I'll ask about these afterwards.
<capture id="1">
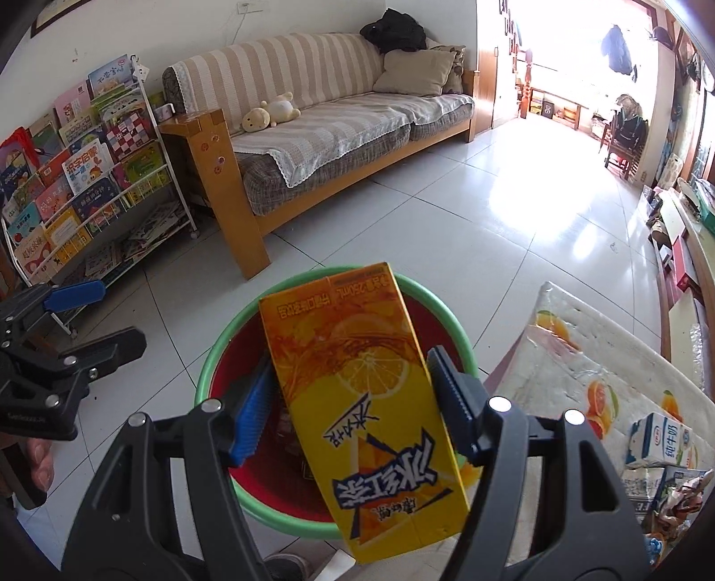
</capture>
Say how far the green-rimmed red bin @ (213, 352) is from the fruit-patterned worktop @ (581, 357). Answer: 15 inches
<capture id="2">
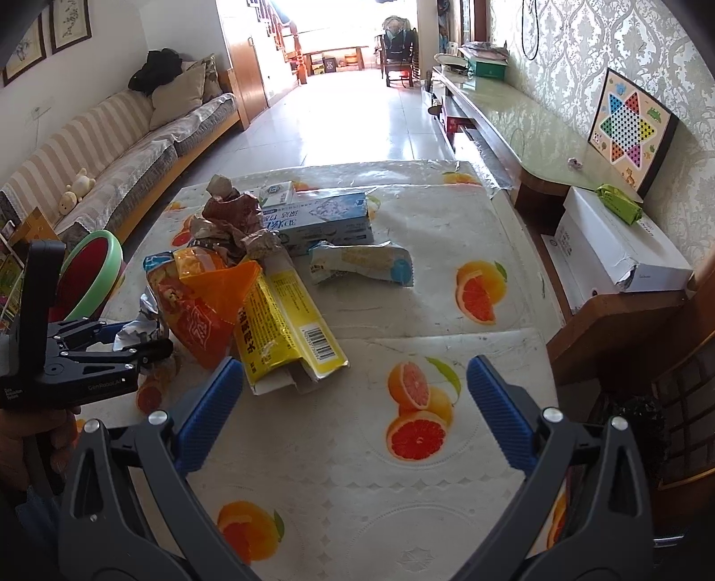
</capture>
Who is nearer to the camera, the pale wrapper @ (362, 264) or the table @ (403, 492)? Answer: the table
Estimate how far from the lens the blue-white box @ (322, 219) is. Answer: 10 inches
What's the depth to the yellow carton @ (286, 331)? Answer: 7 inches
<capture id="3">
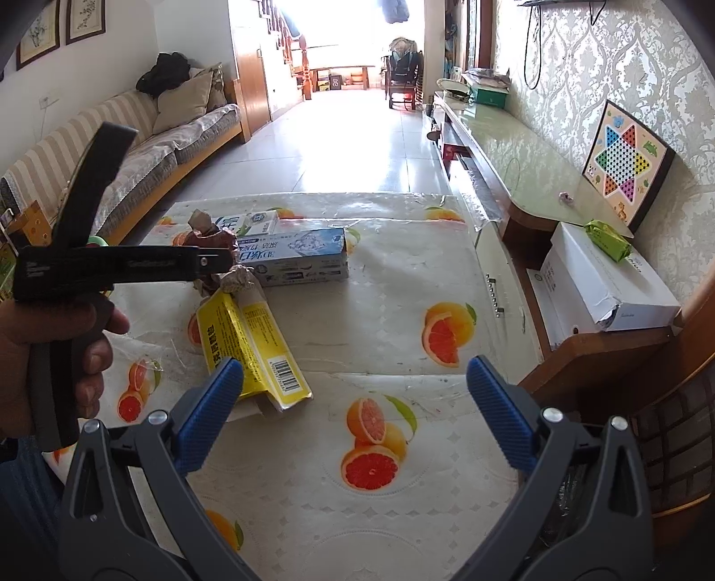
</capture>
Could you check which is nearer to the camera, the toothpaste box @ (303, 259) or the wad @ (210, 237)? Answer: the wad
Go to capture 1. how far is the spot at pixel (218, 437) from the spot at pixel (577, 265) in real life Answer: 50 inches
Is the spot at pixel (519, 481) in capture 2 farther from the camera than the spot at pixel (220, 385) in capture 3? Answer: yep
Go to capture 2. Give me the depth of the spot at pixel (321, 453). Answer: 6 inches
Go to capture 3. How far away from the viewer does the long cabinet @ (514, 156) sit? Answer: 26 inches
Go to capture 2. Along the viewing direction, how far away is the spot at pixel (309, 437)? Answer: 7 inches
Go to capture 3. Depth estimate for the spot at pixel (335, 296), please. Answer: 11 inches
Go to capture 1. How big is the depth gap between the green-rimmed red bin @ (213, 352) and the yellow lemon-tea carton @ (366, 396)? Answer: 5 inches
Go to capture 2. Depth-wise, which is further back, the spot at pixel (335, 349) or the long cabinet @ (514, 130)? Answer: the long cabinet @ (514, 130)
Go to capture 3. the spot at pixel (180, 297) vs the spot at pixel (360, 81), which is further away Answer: the spot at pixel (360, 81)
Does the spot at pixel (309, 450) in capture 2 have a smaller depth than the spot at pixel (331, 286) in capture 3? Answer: yep
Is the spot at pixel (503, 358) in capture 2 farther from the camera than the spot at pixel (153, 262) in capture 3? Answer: yep
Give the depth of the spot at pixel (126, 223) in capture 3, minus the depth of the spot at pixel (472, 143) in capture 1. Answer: -32 inches
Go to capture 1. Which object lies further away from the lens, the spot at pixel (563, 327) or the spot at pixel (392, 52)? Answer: the spot at pixel (392, 52)
